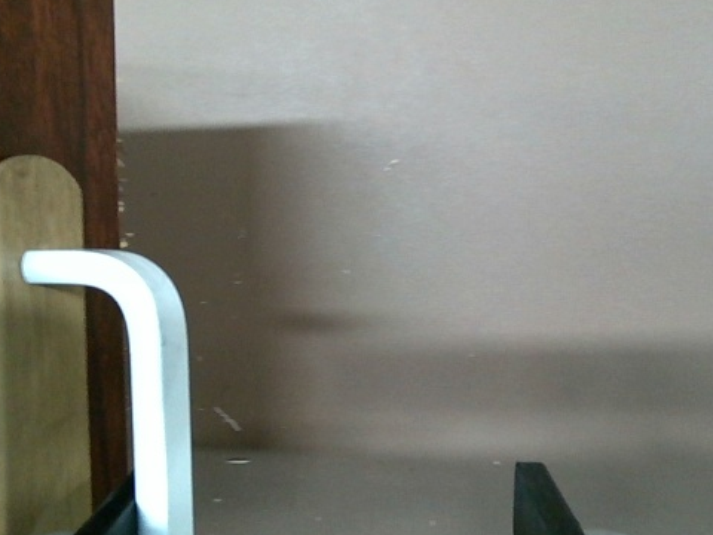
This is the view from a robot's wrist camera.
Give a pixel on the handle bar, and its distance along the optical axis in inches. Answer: x=153, y=388, 4.8 inches
